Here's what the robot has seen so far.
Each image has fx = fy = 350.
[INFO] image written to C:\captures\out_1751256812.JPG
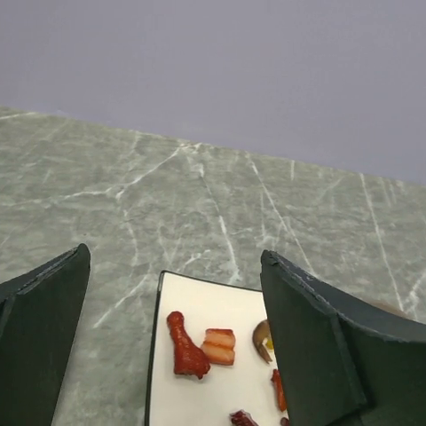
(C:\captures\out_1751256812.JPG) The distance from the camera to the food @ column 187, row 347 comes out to 12.3 inches.
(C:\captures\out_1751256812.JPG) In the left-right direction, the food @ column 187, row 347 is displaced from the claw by 0.2 inches right.
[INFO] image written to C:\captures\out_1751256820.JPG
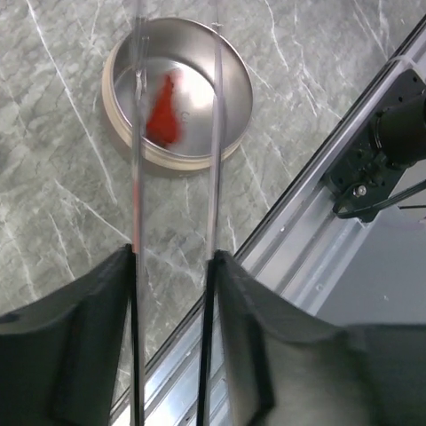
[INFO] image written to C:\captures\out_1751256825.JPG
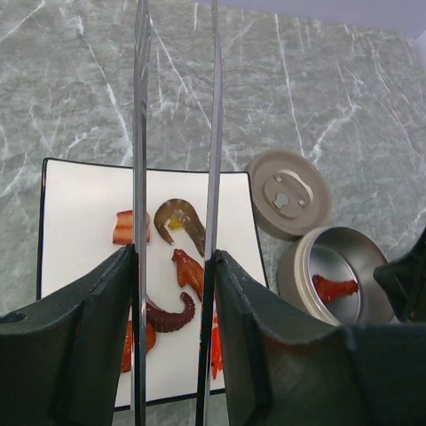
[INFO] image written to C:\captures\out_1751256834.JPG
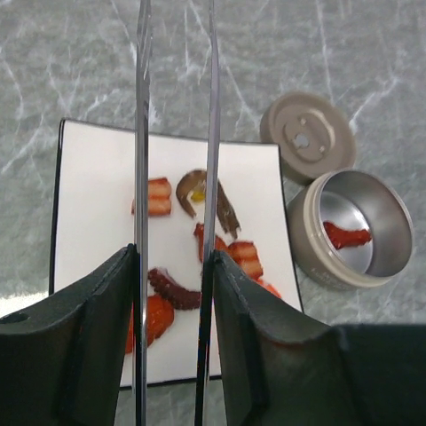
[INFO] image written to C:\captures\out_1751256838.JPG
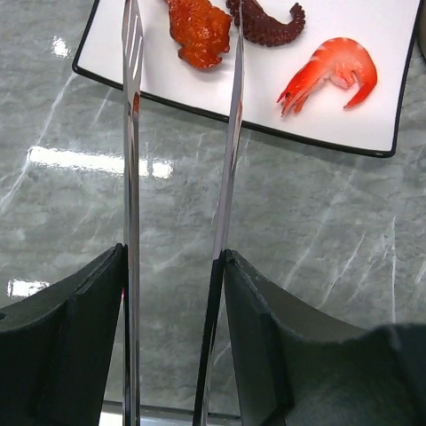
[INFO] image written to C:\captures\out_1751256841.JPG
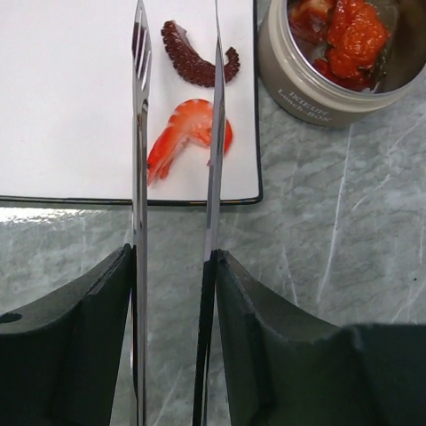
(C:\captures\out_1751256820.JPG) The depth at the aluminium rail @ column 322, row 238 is 13.3 inches.
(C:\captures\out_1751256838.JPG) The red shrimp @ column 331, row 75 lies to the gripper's right.
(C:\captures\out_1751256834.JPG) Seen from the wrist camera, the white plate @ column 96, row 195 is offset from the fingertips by 2.8 inches left.
